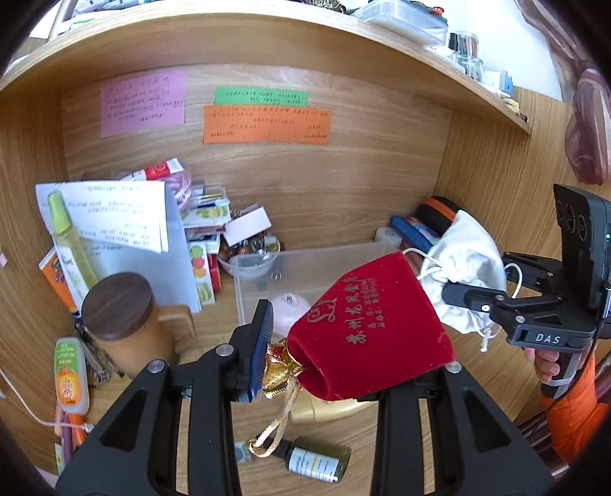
What is the depth value of pixel (x=340, y=213)?
Answer:
47 centimetres
Relative to the camera, is pixel (x=272, y=56) nearer than pixel (x=463, y=123)? (yes/no)
Answer:
yes
I'm wondering how far pixel (x=286, y=80) is from pixel (x=278, y=252).
Answer:
27 centimetres
